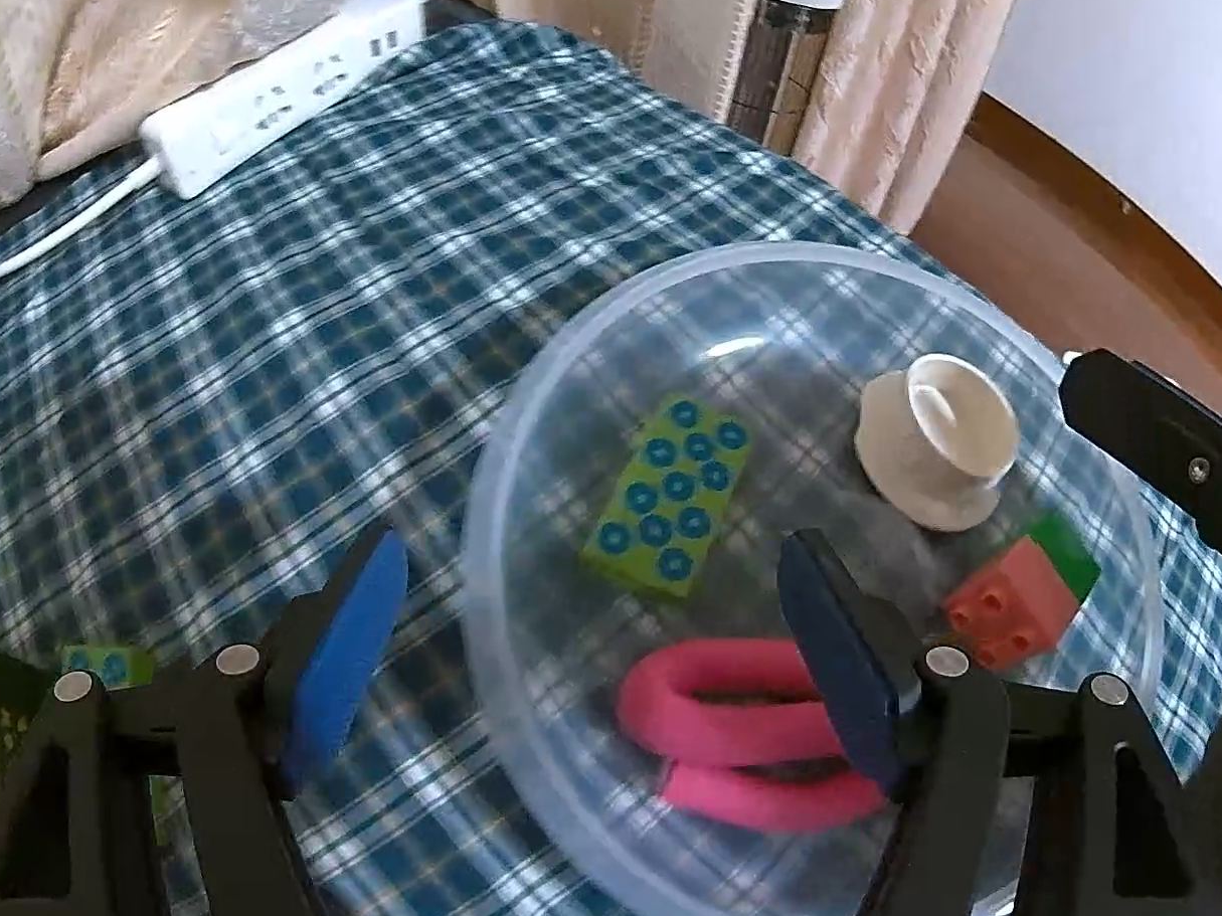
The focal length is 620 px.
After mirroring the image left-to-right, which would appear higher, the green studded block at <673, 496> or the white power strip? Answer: the white power strip
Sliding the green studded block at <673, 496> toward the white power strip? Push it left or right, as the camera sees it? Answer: left
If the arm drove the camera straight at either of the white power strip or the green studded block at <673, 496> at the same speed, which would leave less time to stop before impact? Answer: the green studded block
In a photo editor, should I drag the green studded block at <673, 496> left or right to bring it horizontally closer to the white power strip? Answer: left
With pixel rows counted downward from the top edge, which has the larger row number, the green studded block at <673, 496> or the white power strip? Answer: the green studded block
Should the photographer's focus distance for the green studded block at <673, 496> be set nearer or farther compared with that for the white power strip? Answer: nearer
